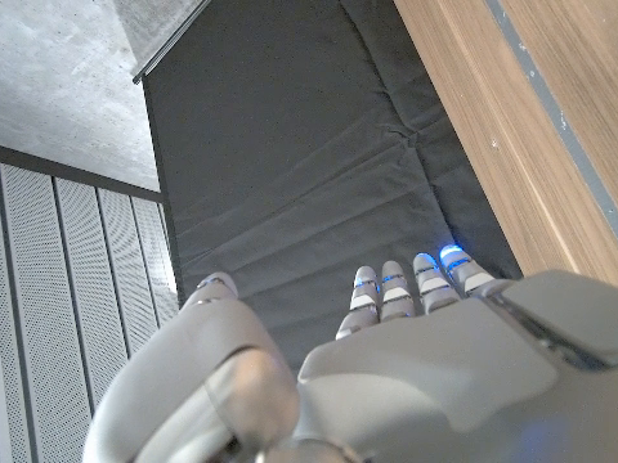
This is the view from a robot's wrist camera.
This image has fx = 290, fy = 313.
Of the two, the surface at [513, 135] and the surface at [70, 189], which is closest to the camera? Answer in a sentence.
Answer: In the depth comparison of the surface at [513, 135] and the surface at [70, 189], the closer one is the surface at [513, 135].
Compute the norm of the vector from the surface at [249, 259] to the surface at [12, 126]. Answer in a sentence.
Answer: The Euclidean distance from the surface at [249, 259] to the surface at [12, 126] measures 119cm.
What margin of depth does the surface at [111, 203] have over the surface at [249, 259]? Answer in a sentence.
Answer: Seen from the camera, the surface at [111, 203] lies further off than the surface at [249, 259] by about 81cm.
